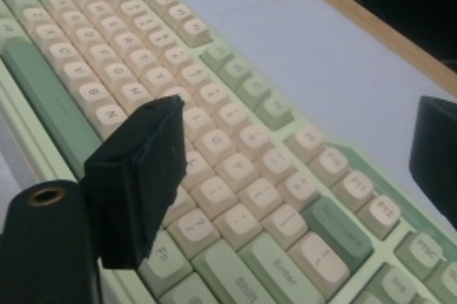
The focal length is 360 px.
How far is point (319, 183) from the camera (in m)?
0.200
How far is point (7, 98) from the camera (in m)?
0.188
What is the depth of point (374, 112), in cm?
31.5
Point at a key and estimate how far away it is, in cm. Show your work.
Pixel: (251, 185)
Opposite edges: (251, 184), (270, 209)
Span in the image = √((270 - 251)² + (209 - 184)²) = 31 px
Actual span ≈ 1.6 cm
Distance from the camera = focal length · actual span / span in the image = 360 · 1.6 / 31 = 18.6 cm
